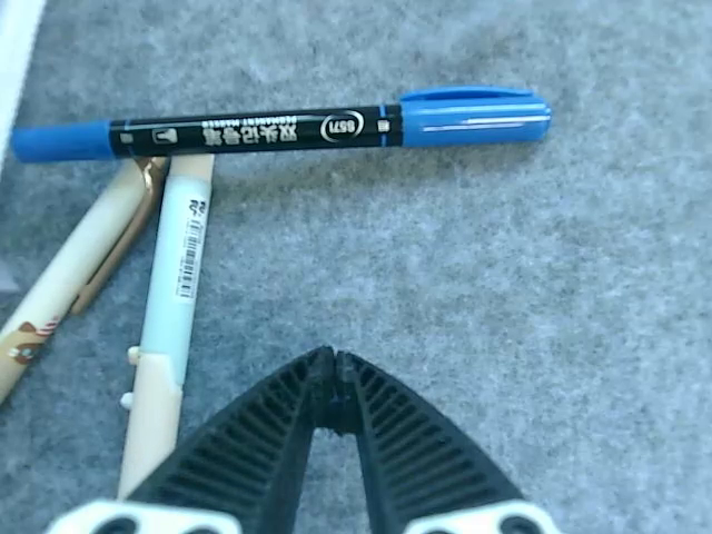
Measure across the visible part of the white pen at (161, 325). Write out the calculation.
Physical span ~ 1.3 cm
Edge pixels: (143, 323), (191, 330)
Span in the image = sqrt((191 - 143)**2 + (330 - 323)**2) = 49 px
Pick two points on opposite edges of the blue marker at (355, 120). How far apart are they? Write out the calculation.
Physical span ~ 14.1 cm
Edge pixels: (11, 139), (550, 110)
Span in the image = sqrt((550 - 11)**2 + (139 - 110)**2) = 540 px
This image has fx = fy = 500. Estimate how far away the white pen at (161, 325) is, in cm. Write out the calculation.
Distance = focal length * physical span / span in the image = 500 * 1.3 / 49 = 13.3 cm
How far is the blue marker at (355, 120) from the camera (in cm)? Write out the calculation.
Distance = focal length * physical span / span in the image = 500 * 14.1 / 540 = 13.1 cm
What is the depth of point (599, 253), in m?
0.137
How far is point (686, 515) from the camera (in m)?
0.126
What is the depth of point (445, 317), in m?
0.138
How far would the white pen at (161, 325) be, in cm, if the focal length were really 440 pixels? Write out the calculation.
Distance = focal length * physical span / span in the image = 440 * 1.3 / 49 = 11.7 cm
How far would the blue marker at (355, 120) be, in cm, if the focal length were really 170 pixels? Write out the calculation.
Distance = focal length * physical span / span in the image = 170 * 14.1 / 540 = 4.4 cm
